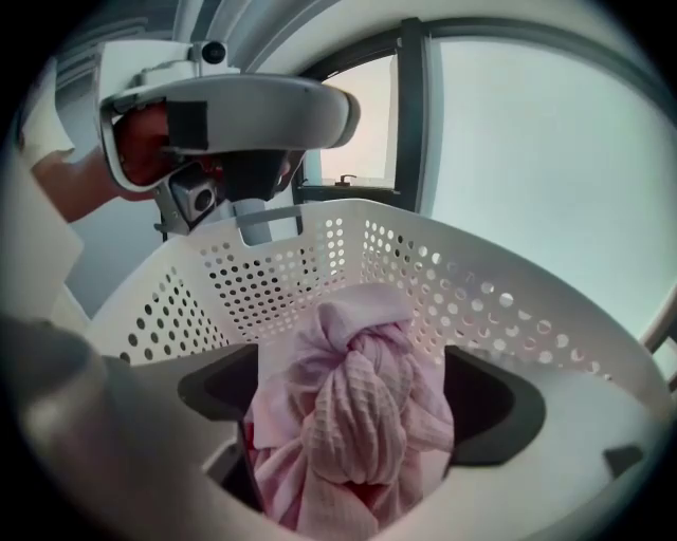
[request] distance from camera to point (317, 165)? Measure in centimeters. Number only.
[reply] 105.9
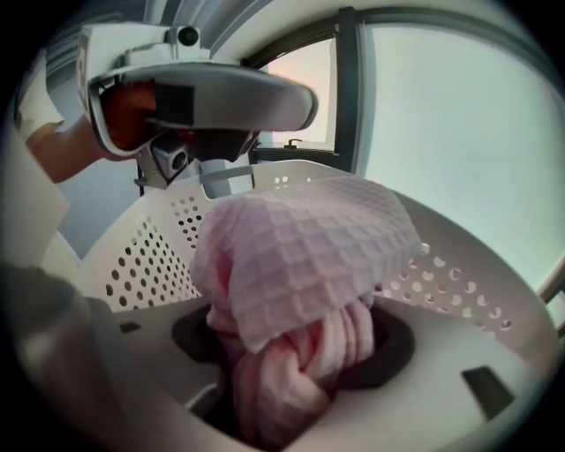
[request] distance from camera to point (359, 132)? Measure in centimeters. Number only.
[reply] 54.2
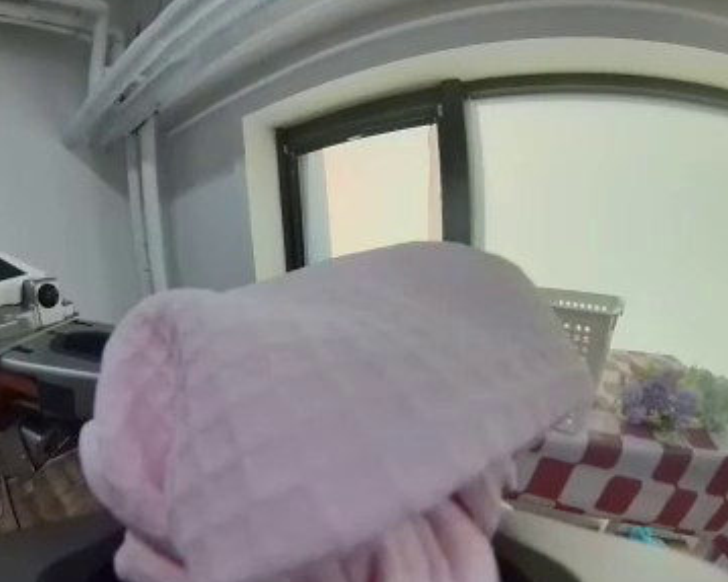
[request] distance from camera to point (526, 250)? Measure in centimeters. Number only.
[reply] 138.4
